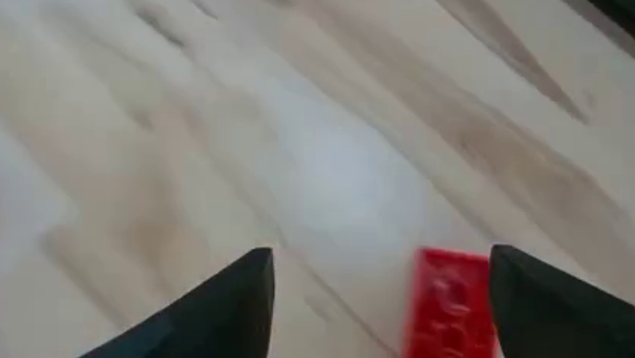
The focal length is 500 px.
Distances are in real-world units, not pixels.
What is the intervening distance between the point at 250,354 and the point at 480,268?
11.9 cm

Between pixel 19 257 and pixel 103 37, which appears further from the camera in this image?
pixel 103 37

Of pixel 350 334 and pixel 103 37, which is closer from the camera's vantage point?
pixel 350 334

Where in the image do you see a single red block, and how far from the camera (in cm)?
[453,343], 17.6 cm

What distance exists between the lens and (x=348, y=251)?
0.21m

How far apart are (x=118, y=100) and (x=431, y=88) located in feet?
0.46

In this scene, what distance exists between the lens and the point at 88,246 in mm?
213

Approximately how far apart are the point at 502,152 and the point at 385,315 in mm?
86

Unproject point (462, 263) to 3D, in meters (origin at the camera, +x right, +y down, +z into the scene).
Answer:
(0.054, 0.032, 0.183)

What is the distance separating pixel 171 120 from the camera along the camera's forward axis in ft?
0.73

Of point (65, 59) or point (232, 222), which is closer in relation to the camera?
point (232, 222)

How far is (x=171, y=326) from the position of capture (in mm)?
69

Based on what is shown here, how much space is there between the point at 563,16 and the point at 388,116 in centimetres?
9.6

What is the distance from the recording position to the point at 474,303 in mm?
179

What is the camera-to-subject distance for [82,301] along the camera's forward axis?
208 millimetres

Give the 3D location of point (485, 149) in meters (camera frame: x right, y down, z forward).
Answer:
(0.073, -0.013, 0.214)

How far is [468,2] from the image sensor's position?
229 mm

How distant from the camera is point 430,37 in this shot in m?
0.23
